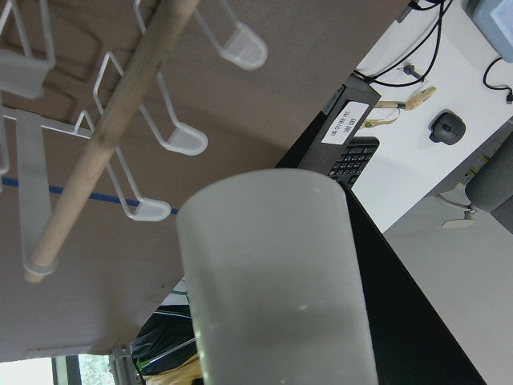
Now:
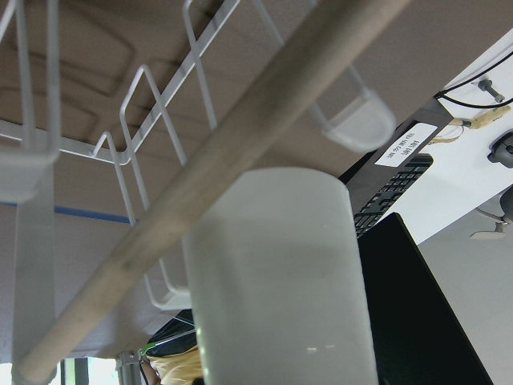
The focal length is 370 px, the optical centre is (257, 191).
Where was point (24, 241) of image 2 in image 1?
[25, 182]
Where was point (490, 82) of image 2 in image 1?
[412, 66]
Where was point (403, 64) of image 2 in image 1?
[319, 45]
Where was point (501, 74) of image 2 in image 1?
[420, 59]
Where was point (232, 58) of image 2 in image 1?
[178, 46]
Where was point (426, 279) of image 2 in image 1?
[370, 229]
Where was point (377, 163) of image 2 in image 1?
[323, 141]
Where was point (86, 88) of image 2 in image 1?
[65, 75]
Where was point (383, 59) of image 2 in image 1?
[301, 42]
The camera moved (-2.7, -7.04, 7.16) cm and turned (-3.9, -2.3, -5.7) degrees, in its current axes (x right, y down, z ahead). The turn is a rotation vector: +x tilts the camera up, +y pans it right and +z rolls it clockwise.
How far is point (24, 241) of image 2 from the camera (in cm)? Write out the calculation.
Same point in image 1: (25, 182)
Lens distortion: small
Without the rotation = (25, 182) rotated by (3.9, 2.3, 5.7) degrees = (47, 135)
Parallax in y = 135 - 241 = -106 px
Pixels from centre = 135 - 191 = -56 px
Depth = (focal length * move down - pixels from centre * move ahead) / parallax = (370 * (-7.04) - (-56) * 7.16) / (-106) = (-2604.8 - (-400.96)) / (-106) = -2203.84 / (-106) = 20.8 cm
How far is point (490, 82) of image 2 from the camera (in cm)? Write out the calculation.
Same point in image 1: (412, 66)
Lens distortion: small
Without the rotation = (412, 66) rotated by (3.9, 2.3, 5.7) degrees = (447, 52)
Parallax in x = 447 - 490 = -43 px
Pixels from centre = 447 - 257 = 190 px
Depth = (focal length * move right - pixels from centre * move ahead) / parallax = (370 * (-2.7) - 190 * 7.16) / (-43) = (-999 - 1360.4) / (-43) = -2359.4 / (-43) = 54.9 cm
